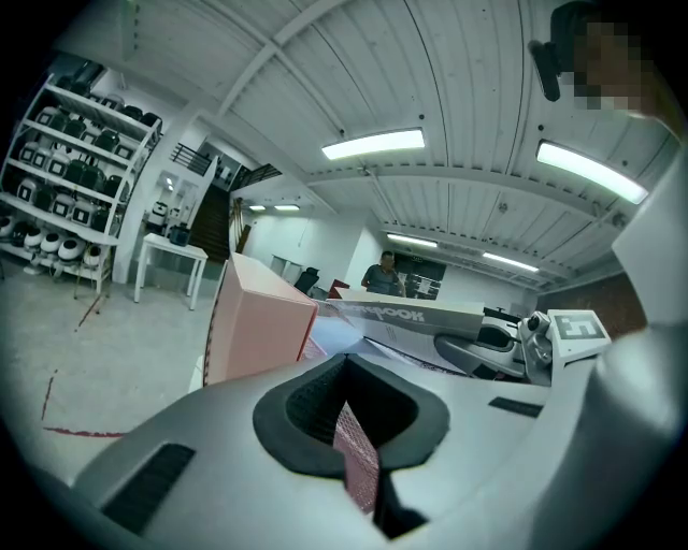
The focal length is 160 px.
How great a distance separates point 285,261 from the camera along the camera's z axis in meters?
4.296

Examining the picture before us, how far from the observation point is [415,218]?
131.35 inches

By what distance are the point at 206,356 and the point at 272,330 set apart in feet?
0.661

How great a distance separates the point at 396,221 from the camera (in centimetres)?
385.2

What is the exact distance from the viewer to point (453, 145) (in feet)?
4.345

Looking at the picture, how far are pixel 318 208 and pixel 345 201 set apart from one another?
1.008 meters

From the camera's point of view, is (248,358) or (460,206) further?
(460,206)

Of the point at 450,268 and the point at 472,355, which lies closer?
the point at 472,355

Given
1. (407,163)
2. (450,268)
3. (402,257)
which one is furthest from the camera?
(402,257)

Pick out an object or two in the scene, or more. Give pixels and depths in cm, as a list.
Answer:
- notebook (430, 320): 16.9 cm
- organizer wall (257, 322): 10.2 cm

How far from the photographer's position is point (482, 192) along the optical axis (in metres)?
1.746

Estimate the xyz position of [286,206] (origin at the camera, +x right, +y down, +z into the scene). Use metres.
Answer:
(-1.734, -2.004, 4.416)

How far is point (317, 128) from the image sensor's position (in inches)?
69.11

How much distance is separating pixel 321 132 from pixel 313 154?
57.1 centimetres

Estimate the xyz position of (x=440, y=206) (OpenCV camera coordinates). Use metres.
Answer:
(1.699, -1.221, 2.546)

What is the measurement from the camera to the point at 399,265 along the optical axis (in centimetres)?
495.1

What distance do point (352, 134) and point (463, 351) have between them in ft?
8.183

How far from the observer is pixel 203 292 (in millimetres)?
2356
